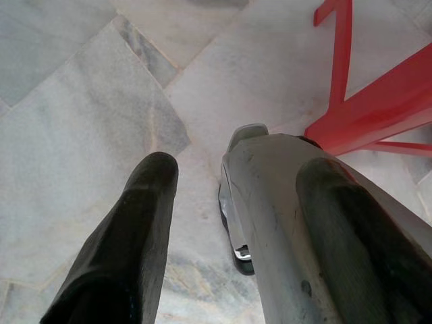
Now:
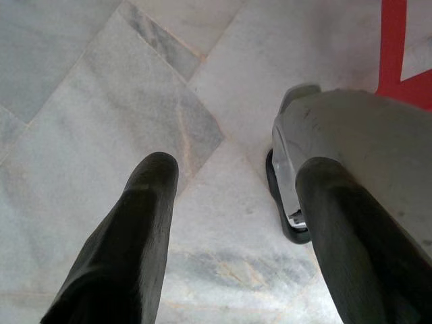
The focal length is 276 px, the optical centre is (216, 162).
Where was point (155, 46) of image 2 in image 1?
[139, 55]
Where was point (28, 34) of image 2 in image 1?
[30, 31]
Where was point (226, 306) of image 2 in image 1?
[169, 314]
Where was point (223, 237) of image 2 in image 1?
[176, 240]
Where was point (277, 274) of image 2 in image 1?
[225, 285]
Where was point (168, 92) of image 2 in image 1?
[144, 95]
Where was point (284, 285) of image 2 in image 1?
[231, 298]
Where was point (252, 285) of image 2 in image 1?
[199, 294]
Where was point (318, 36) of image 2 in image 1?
[285, 64]
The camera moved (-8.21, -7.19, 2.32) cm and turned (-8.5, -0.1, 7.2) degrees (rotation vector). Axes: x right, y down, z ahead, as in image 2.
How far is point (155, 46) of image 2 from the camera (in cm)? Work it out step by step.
Match in image 1: (139, 55)
Lens distortion: small
With the camera's turn undone = (139, 55) rotated by (8.5, 0.1, -7.2) degrees = (118, 16)
Parallax in x = 118 - 155 = -37 px
Pixels from centre = 118 - 216 = -98 px
Depth = (focal length × move right - pixels from centre × move ahead) / parallax = (276 × (-8.21) - (-98) × 2.32) / (-37) = (-2265.96 - (-227.36)) / (-37) = -2038.6 / (-37) = 55.1 cm
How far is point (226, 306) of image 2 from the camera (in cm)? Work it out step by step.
Match in image 1: (169, 314)
Lens distortion: small
With the camera's turn undone = (169, 314) rotated by (8.5, 0.1, -7.2) degrees = (188, 269)
Parallax in x = 188 - 226 = -38 px
Pixels from centre = 188 - 216 = -28 px
Depth = (focal length × move right - pixels from centre × move ahead) / parallax = (276 × (-8.21) - (-28) × 2.32) / (-38) = (-2265.96 - (-64.96)) / (-38) = -2201 / (-38) = 57.9 cm
